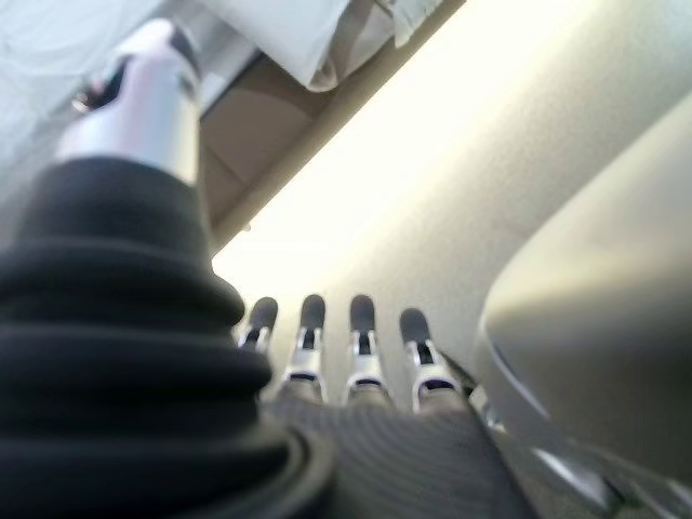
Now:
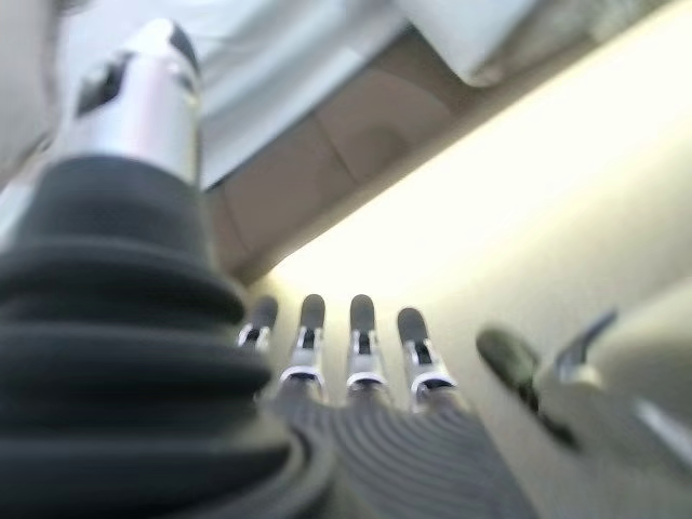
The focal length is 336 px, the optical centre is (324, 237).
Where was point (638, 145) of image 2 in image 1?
[450, 119]
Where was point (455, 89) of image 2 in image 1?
[305, 96]
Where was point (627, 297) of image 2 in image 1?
[471, 230]
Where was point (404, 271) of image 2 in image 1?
[312, 259]
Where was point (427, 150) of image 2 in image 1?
[300, 149]
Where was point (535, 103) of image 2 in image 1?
[372, 99]
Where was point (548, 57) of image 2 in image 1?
[368, 62]
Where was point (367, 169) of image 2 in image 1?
[253, 174]
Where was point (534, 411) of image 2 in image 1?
hidden
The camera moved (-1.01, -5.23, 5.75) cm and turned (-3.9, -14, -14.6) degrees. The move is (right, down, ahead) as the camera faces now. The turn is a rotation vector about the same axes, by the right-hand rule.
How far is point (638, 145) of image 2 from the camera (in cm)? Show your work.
In image 1: (450, 119)
Lens distortion: too large to triangulate
Estimated depth ≈ 55.0 cm
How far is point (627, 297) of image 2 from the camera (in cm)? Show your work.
In image 1: (471, 230)
Lens distortion: too large to triangulate
Estimated depth ≈ 49.6 cm
